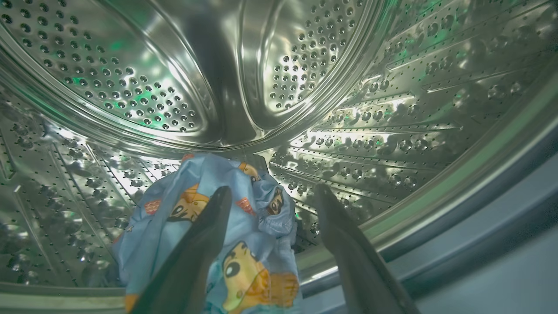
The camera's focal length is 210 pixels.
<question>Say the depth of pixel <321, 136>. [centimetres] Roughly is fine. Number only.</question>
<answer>33</answer>
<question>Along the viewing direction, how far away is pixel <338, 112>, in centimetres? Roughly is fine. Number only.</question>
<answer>33</answer>
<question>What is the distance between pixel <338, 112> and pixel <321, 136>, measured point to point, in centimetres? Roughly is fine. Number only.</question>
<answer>5</answer>
